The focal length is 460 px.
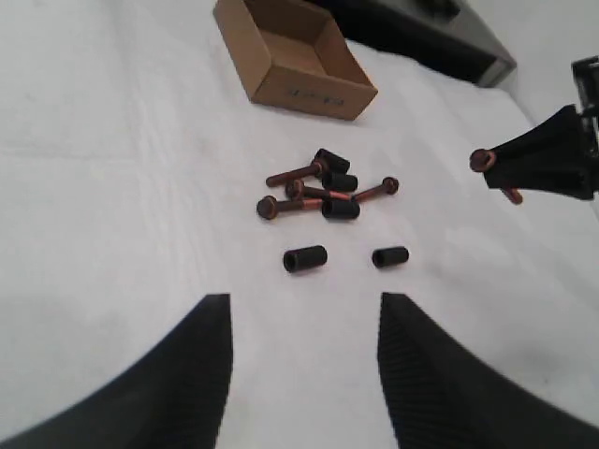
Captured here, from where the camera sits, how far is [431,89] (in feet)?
2.472

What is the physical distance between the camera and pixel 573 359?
508 mm

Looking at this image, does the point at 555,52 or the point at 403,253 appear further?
the point at 555,52

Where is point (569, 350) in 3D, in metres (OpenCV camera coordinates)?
(0.297, 0.161, 0.516)

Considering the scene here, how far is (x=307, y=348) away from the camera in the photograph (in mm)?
312

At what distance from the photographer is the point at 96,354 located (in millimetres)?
236

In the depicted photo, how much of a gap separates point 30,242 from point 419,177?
41.9cm

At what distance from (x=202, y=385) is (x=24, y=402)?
0.164 m

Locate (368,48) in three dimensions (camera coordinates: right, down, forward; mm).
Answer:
(102, -235, 696)

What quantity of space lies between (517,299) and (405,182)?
176 millimetres

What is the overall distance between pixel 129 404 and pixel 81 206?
0.234 meters

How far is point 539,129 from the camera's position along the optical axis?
295 millimetres

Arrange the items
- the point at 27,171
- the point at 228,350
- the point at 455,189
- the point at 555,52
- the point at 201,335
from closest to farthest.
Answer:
the point at 201,335 → the point at 228,350 → the point at 27,171 → the point at 455,189 → the point at 555,52

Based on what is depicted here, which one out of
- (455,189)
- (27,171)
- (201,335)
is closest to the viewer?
(201,335)

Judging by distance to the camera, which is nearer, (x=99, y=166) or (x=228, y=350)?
(x=228, y=350)

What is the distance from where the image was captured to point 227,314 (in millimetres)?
109

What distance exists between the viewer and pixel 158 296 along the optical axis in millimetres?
272

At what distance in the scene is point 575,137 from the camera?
0.928ft

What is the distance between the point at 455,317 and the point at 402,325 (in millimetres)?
360

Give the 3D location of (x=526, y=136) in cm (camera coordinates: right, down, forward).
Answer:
(14.6, -4.4, 30.0)

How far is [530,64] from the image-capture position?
88.5cm

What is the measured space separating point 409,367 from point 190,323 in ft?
0.151

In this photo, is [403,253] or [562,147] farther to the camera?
[403,253]
